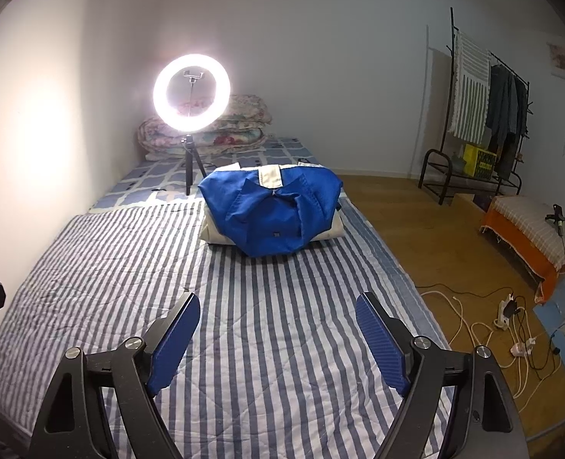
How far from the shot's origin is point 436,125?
1726 millimetres

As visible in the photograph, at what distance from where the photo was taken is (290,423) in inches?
8.68

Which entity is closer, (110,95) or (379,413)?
(379,413)

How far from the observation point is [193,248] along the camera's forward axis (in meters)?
0.507

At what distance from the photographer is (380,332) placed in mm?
87

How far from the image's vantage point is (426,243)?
108.3 cm

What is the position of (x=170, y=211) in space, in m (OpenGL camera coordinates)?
(-0.331, 0.053, -0.646)

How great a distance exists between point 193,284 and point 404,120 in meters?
2.054

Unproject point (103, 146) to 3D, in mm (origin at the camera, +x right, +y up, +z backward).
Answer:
(-789, 373, -778)

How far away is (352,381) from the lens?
268 millimetres

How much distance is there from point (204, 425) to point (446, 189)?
6.228 feet

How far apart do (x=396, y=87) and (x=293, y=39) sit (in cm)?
91.4

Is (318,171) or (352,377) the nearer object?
(352,377)

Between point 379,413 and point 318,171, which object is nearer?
point 379,413

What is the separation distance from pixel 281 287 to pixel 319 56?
5.524 ft

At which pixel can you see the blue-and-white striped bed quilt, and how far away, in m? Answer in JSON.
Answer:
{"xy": [244, 341], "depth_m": 0.325}

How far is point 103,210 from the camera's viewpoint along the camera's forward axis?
669mm

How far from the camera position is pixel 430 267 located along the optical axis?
3.034 ft

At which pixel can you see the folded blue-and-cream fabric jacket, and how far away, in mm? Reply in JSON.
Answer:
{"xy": [271, 214], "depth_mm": 483}
